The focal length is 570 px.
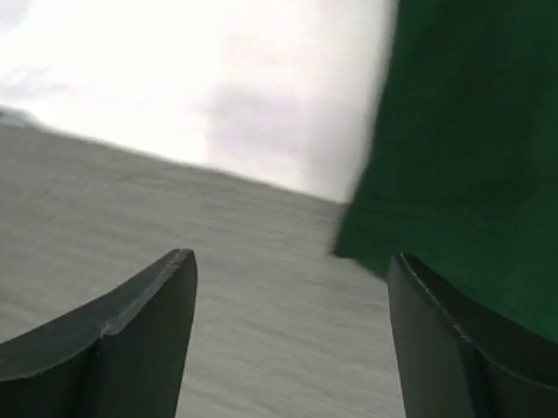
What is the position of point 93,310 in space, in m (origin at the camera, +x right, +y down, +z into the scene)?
(-0.033, 0.018, 0.102)

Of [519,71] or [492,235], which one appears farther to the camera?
[492,235]

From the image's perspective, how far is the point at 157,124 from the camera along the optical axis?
241 millimetres

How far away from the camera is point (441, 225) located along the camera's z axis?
19.3 cm

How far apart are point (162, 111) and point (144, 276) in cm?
12.8

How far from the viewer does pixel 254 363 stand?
251mm

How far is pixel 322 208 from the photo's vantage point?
0.219 m

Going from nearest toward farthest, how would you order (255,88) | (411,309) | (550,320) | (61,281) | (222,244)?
(411,309) → (550,320) → (255,88) → (222,244) → (61,281)

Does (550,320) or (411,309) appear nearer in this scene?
(411,309)

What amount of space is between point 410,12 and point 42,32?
0.175 metres

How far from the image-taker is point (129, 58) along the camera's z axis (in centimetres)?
24.1

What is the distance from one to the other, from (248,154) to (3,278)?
0.599 feet

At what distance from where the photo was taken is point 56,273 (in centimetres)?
29.9

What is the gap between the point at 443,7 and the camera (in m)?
0.162

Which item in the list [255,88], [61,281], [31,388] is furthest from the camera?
[61,281]

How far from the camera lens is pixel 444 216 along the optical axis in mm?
192

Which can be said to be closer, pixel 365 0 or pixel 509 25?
pixel 509 25

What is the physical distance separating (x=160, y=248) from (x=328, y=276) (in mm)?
83

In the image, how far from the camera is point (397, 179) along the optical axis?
0.197 meters

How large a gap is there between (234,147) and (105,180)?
0.076 m

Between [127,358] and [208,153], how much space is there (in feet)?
0.479

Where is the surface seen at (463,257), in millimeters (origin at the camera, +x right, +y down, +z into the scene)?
(63, 17, 192)

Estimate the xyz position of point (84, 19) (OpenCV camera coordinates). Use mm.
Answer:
(-85, -83, 248)
